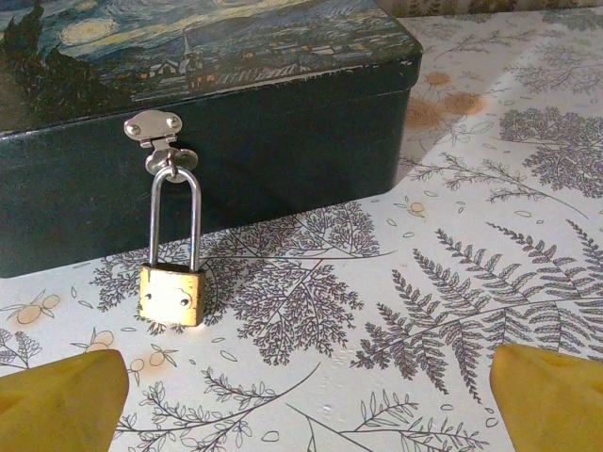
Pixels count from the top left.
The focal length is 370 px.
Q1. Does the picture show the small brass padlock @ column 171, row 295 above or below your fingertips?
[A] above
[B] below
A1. [A] above

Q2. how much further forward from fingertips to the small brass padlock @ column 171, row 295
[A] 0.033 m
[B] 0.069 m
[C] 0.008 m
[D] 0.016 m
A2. [B] 0.069 m

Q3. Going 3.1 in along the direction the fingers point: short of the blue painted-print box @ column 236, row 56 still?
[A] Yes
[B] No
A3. [A] Yes

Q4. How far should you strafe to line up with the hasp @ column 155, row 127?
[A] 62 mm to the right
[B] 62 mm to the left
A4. [B] 62 mm to the left

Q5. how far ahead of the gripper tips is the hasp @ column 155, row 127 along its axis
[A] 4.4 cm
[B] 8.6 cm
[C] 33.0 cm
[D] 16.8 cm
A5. [B] 8.6 cm

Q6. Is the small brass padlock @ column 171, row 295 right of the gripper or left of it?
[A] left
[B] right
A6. [A] left

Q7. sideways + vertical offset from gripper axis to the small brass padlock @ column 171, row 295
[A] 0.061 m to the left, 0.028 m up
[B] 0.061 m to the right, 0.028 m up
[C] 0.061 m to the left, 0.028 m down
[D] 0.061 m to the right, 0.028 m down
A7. [C] 0.061 m to the left, 0.028 m down

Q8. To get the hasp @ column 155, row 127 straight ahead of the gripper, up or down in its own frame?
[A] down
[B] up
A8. [B] up

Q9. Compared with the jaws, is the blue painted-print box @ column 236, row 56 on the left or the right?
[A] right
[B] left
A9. [B] left

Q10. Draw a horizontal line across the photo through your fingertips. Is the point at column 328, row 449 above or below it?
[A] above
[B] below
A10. [B] below

